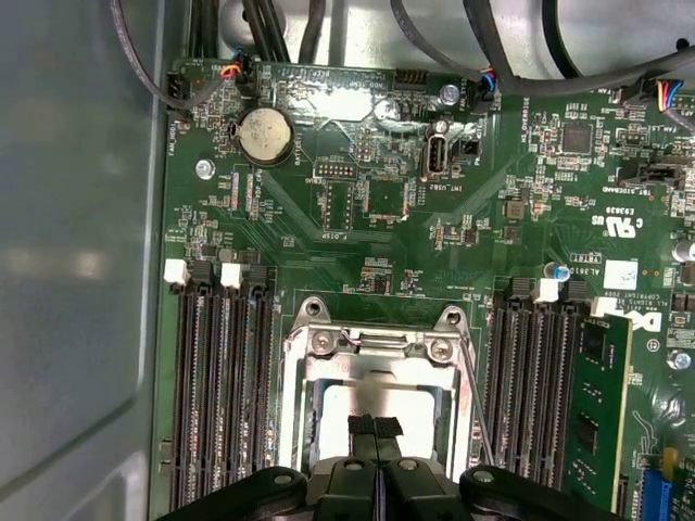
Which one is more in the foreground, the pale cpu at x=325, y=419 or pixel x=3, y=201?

pixel x=3, y=201

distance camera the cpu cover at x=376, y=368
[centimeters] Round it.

approximately 17 centimeters

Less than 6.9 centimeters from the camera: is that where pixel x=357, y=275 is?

nope

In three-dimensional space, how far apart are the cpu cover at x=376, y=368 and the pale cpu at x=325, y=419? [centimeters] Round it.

approximately 3 centimeters

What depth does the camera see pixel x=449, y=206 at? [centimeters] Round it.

approximately 17 centimeters

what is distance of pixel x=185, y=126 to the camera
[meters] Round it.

approximately 0.17 meters

